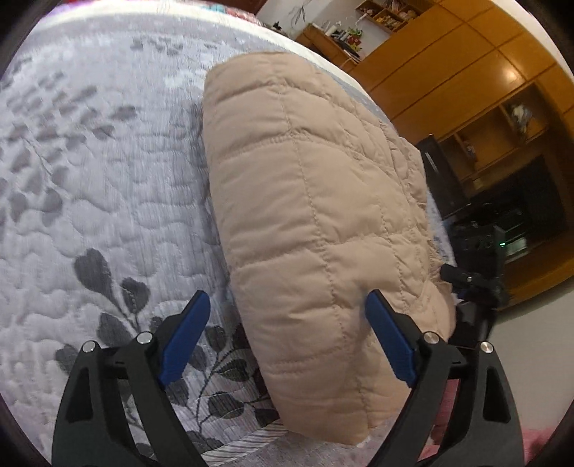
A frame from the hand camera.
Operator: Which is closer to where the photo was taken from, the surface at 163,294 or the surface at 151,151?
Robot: surface at 163,294
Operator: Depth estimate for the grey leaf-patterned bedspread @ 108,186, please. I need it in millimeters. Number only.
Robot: 96
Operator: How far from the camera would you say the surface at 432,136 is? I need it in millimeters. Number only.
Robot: 936
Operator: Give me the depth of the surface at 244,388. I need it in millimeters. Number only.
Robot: 107
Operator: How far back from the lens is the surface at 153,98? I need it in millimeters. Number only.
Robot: 136
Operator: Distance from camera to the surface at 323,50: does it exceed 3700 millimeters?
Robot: No.
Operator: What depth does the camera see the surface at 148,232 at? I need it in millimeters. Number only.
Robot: 107
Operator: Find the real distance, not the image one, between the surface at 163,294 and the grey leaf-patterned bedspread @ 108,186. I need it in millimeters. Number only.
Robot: 73
